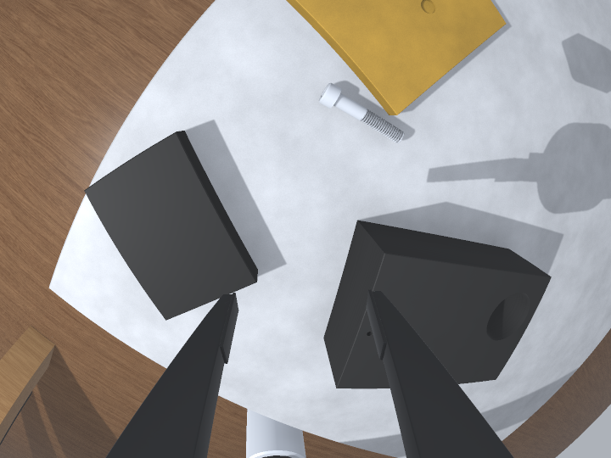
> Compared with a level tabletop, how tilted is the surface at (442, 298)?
around 0 deg
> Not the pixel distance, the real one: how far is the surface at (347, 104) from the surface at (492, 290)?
around 0.195 m
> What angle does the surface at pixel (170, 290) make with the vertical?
around 90 deg
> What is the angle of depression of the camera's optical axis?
around 69 deg
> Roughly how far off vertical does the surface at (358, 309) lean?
around 0 deg
